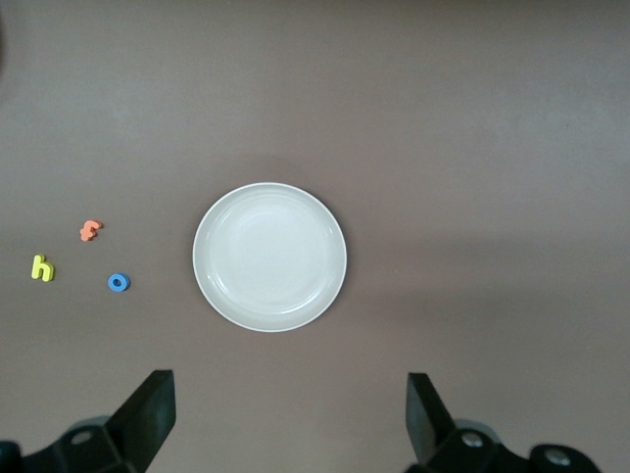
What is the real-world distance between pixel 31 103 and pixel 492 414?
0.759m

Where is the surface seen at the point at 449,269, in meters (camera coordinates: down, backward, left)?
(0.045, -0.536, -0.184)

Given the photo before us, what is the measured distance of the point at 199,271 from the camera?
1.693ft

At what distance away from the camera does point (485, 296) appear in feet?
1.779

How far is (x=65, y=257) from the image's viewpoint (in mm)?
537

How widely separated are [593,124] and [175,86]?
0.538 m

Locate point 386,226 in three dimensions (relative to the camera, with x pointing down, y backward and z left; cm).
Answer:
(-1.4, -52.6, -9.5)

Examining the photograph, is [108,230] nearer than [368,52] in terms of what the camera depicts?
No

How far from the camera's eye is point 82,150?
512 millimetres

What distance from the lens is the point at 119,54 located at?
0.491m

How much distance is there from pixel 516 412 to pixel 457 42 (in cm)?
52.0

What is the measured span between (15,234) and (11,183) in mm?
68

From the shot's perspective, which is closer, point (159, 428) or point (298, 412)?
point (159, 428)

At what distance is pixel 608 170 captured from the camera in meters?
0.512

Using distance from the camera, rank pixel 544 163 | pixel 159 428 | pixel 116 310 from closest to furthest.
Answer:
pixel 159 428, pixel 544 163, pixel 116 310

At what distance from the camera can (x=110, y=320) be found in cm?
55.3

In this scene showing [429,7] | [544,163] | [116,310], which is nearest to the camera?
[429,7]

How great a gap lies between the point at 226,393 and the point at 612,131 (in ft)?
2.080

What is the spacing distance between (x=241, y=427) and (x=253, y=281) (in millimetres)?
228

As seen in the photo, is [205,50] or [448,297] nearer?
[205,50]

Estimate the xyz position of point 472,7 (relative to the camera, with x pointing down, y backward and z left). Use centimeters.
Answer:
(-28.1, -48.0, -19.3)

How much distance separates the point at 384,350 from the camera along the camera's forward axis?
557mm

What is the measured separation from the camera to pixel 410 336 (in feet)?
1.813
